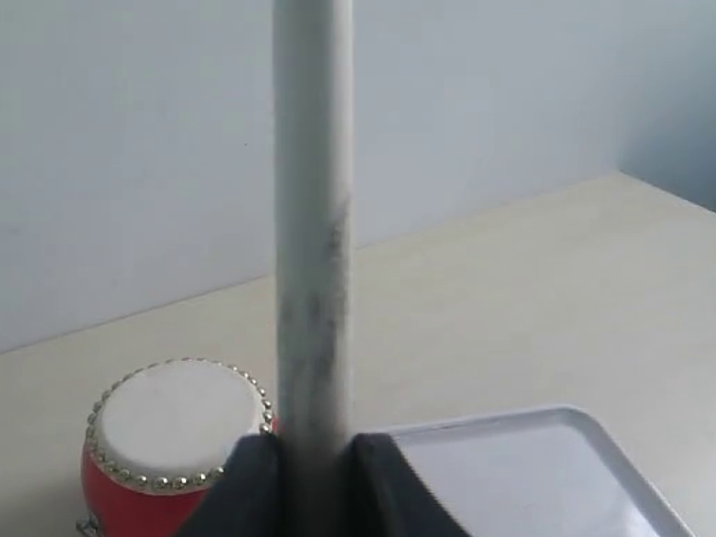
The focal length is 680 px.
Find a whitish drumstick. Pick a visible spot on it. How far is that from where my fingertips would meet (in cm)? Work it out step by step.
Where the fingertips would meet: pixel (317, 483), depth ≈ 12.0 cm
Whitish drumstick: pixel (312, 208), depth ≈ 10.2 cm
Ahead = object depth − fingertip depth = 10.2 − 12.0 = -1.8 cm
Right of the fingertips ≈ -0.1 cm
Down from the fingertips ≈ -4.6 cm
Distance = √(ahead² + right² + down²) = √((-1.8)² + (-0.1)² + (-4.6)²) = 4.9 cm
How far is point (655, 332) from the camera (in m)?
0.710
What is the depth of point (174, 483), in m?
0.411
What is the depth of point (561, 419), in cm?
60.1
